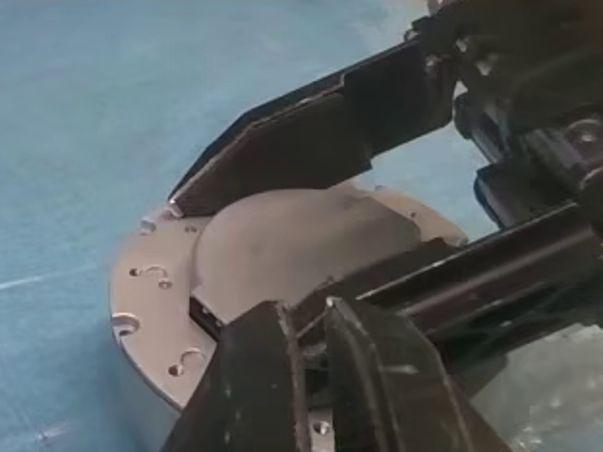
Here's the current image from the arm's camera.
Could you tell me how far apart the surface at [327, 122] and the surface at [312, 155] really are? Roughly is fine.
1 centimeter.

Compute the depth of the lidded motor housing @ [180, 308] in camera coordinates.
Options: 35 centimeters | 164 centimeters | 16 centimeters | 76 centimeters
16 centimeters

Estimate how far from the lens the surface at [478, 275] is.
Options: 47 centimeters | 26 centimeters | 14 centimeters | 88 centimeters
14 centimeters

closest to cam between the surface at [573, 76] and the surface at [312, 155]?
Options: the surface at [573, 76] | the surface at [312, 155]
the surface at [573, 76]

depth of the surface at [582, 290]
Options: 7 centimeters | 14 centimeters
14 centimeters

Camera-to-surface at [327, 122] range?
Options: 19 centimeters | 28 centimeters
19 centimeters

